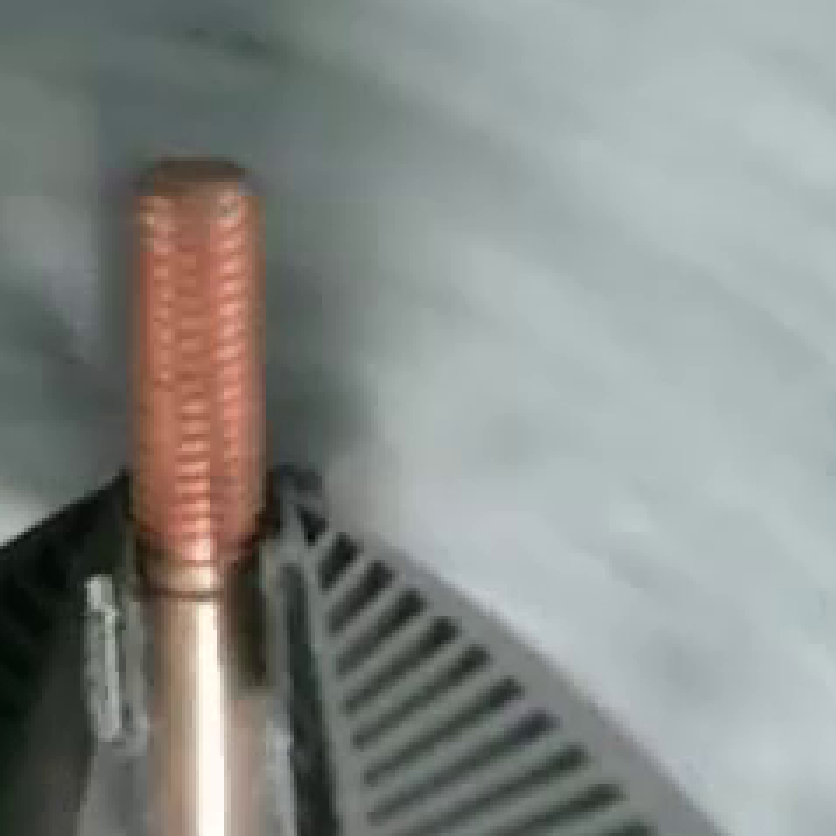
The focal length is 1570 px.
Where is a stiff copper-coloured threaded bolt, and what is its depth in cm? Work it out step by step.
Position in the image: (197, 239)
Edge pixels: (199, 162), (199, 589)
Size in pixels = 589 - 162 = 427 px
Real size ≈ 3.2 cm
Distance = focal length * real size / size in pixels = 1570 * 3.2 / 427 = 11.8 cm
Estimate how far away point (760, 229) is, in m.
0.114
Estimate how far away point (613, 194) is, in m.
0.113
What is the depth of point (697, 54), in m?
0.110
